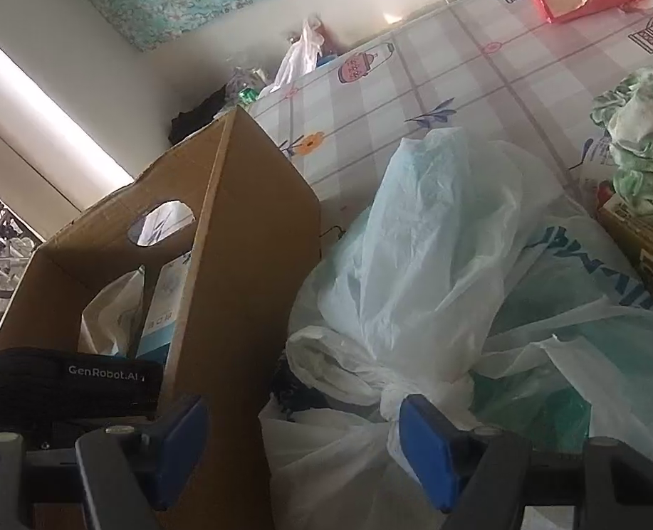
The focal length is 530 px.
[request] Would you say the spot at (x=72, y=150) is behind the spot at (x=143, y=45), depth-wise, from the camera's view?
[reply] No
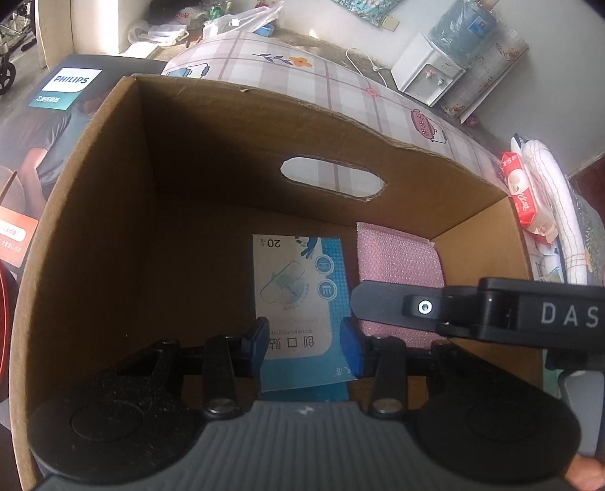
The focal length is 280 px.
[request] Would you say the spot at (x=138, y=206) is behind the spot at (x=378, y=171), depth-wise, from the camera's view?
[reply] No
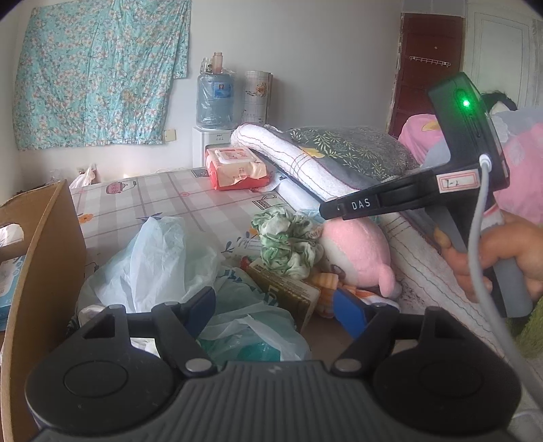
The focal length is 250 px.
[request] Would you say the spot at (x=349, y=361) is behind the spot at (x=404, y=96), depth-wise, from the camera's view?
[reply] No
